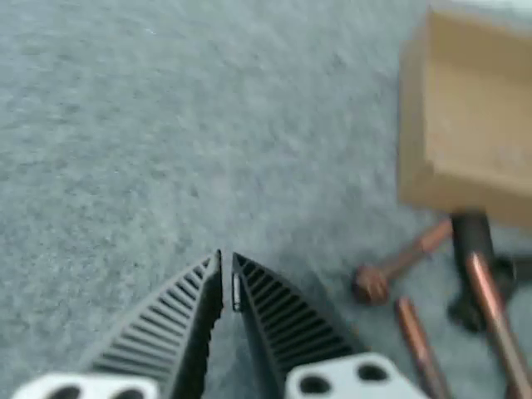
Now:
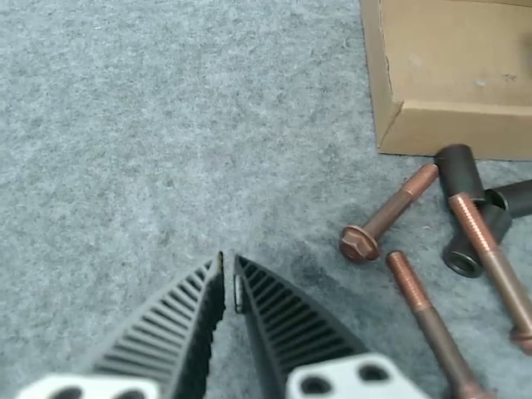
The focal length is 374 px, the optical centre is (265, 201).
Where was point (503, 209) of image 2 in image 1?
[511, 276]
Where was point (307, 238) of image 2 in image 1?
[321, 271]
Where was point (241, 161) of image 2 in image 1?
[266, 186]
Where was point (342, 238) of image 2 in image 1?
[353, 278]
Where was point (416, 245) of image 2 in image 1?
[423, 298]
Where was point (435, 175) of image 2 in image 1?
[450, 234]
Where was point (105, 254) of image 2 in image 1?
[120, 252]
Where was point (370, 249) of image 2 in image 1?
[379, 292]
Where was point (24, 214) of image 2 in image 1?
[45, 197]
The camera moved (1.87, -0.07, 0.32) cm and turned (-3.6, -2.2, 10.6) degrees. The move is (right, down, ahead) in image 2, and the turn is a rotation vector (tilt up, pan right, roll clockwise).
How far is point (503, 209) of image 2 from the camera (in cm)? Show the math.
In image 1: (511, 276)
Lens distortion: small
With the camera's turn undone = (511, 276) rotated by (3.6, 2.2, -10.6) degrees = (538, 205)
Shift in x = 538 - 503 = 35 px
Pixels from centre = 538 - 265 = 273 px
Depth = (focal length · move right - pixels from centre · move ahead) / shift = (374 · 1.87 - 273 · 0.32) / 35 = (699.38 - 87.36) / 35 = 612.02 / 35 = 17.5 cm
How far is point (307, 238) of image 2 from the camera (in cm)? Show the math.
In image 1: (321, 271)
Lens distortion: small
With the camera's turn undone = (321, 271) rotated by (3.6, 2.2, -10.6) degrees = (345, 235)
Shift in x = 345 - 307 = 38 px
Pixels from centre = 345 - 265 = 80 px
Depth = (focal length · move right - pixels from centre · move ahead) / shift = (374 · 1.87 - 80 · 0.32) / 38 = (699.38 - 25.6) / 38 = 673.78 / 38 = 17.7 cm
